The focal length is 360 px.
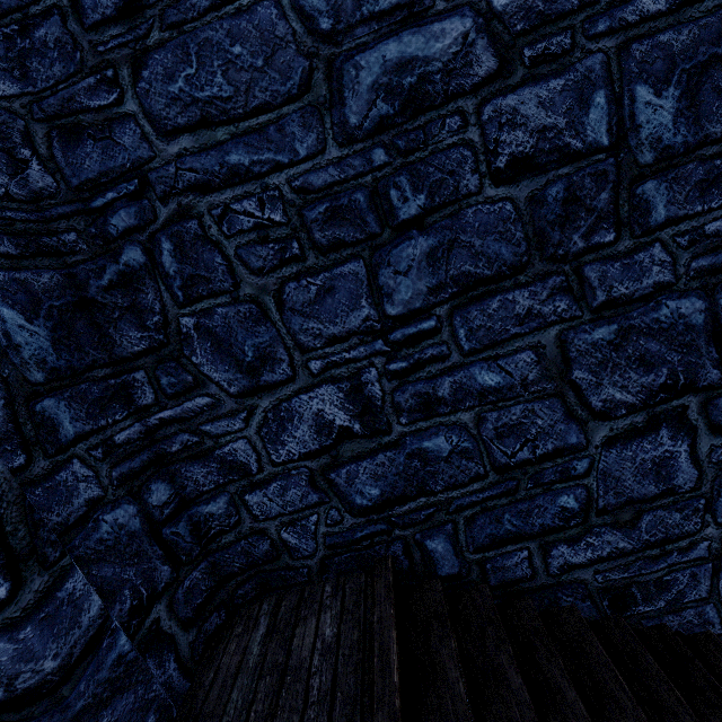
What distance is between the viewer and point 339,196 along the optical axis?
2.64m

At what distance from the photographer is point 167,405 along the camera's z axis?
2.98 m

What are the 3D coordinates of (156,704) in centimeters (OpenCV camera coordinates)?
(-120, 201, 211)

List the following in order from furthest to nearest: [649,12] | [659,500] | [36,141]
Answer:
1. [659,500]
2. [36,141]
3. [649,12]

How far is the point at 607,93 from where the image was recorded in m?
2.44

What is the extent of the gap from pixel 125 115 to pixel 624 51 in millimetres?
3440

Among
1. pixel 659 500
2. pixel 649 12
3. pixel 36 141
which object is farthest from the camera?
pixel 659 500

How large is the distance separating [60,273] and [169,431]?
142 centimetres

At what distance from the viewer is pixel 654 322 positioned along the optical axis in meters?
2.72

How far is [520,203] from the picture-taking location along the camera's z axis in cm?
260

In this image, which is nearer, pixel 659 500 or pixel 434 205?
pixel 434 205

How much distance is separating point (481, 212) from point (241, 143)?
179 centimetres

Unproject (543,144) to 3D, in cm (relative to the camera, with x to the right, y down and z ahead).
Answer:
(127, -150, 251)

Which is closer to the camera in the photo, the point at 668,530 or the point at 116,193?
the point at 116,193

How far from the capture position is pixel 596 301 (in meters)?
2.71

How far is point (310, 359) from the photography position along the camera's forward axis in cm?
289

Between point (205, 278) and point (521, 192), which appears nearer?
point (521, 192)

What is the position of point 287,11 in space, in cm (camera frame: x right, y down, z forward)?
(-49, -234, 242)

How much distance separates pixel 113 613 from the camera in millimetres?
2307

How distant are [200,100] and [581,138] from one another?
105 inches

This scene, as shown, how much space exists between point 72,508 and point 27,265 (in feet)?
5.50

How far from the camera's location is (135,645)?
7.80 feet

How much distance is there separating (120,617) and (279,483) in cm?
131
